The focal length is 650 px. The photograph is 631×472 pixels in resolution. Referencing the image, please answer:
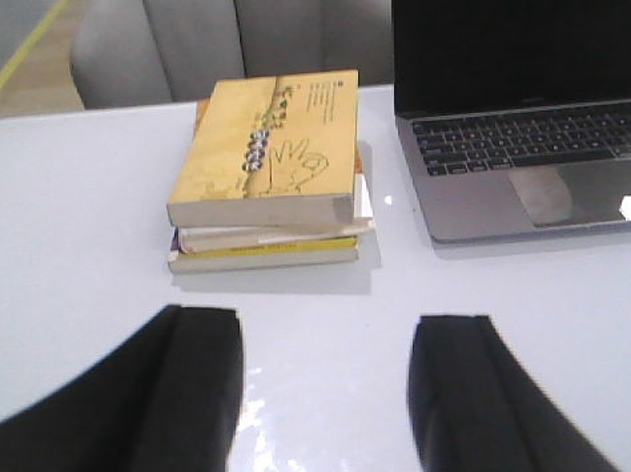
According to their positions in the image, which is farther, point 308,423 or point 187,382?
point 308,423

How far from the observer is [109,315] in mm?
505

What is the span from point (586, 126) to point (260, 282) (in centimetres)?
36.7

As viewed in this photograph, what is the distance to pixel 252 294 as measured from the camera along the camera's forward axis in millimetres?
510

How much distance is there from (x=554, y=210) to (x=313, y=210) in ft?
0.679

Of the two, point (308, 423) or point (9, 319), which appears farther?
point (9, 319)

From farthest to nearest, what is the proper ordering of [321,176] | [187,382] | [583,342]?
[321,176] → [583,342] → [187,382]

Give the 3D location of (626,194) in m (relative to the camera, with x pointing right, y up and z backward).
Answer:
(0.266, 0.035, -0.555)

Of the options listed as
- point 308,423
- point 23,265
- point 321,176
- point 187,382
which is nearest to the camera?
point 187,382

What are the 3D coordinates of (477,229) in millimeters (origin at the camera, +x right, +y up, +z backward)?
(133, 6, -536)

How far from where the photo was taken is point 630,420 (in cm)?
40.0

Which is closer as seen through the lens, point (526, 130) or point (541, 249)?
point (541, 249)

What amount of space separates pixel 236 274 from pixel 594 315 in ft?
0.889

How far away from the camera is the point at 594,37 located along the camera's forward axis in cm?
65.4

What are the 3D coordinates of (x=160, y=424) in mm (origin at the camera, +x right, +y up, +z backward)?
(-20, -25, -88)

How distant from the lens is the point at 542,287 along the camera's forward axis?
0.490 m

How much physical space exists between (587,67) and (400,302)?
0.362m

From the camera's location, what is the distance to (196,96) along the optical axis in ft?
3.287

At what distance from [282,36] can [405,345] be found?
66.8 cm

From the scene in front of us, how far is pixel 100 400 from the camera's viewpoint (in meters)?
0.085

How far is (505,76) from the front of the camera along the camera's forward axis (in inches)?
26.36

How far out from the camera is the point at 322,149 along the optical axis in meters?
0.538

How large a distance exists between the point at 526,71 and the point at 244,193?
1.143 ft
